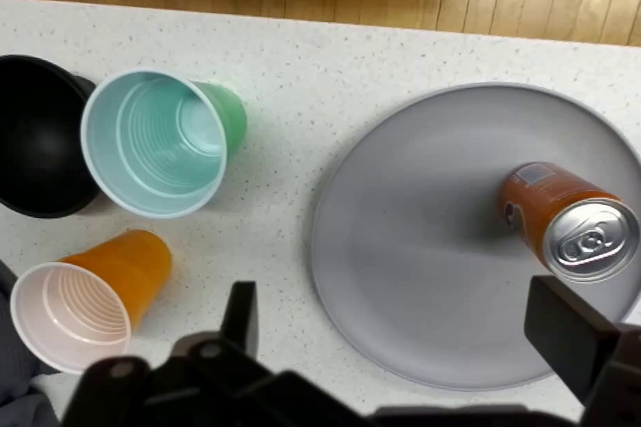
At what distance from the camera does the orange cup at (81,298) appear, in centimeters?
The depth is 42.5 centimeters.
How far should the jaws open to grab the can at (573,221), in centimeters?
Roughly 5.7 centimeters.
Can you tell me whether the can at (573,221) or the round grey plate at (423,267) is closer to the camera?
Should be the can.
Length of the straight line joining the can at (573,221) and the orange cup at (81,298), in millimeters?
Just about 373 millimeters.
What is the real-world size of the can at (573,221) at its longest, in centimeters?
Around 10.5 centimeters long.
